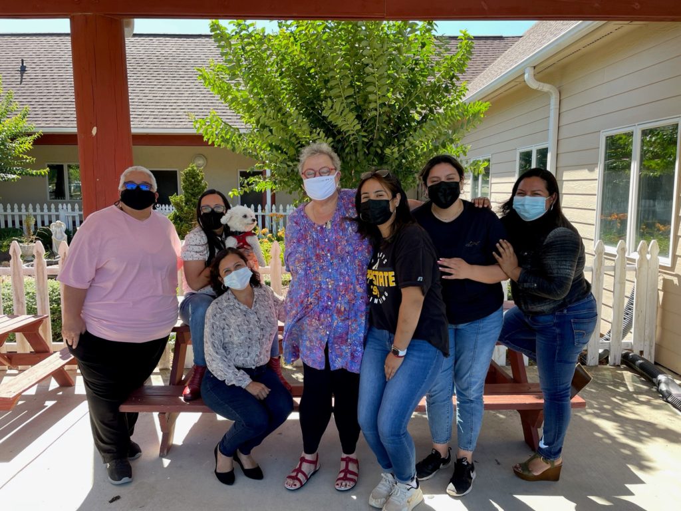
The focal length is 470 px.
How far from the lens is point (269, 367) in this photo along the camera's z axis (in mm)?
3281

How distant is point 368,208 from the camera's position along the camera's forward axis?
2533mm

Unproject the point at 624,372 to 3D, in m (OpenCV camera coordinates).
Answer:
(2.93, 1.21, 4.84)

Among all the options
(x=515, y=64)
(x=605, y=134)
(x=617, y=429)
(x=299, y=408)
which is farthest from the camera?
(x=515, y=64)

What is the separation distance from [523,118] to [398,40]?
221 inches

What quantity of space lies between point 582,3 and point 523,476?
10.2ft

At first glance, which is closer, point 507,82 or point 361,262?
point 361,262

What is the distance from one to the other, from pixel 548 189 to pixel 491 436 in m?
1.97

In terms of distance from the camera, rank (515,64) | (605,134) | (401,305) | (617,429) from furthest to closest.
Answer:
(515,64), (605,134), (617,429), (401,305)

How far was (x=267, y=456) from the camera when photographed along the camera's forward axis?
3312 mm

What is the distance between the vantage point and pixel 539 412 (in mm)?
3260

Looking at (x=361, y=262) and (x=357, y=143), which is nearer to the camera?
(x=361, y=262)

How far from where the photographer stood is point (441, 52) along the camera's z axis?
3.98 metres

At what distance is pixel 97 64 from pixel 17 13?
0.52m

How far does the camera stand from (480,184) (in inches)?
450

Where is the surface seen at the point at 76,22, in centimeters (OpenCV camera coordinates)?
(-186, -164, 330)

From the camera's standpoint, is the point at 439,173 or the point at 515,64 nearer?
the point at 439,173

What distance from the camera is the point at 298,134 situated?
3.81 m

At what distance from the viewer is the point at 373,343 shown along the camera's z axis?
2.63m

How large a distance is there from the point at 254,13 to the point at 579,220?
5.67m

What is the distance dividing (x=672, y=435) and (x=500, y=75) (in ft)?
20.0

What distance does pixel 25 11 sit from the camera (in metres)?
3.09

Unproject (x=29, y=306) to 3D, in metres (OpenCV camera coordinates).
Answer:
(-3.67, 0.60, 5.55)
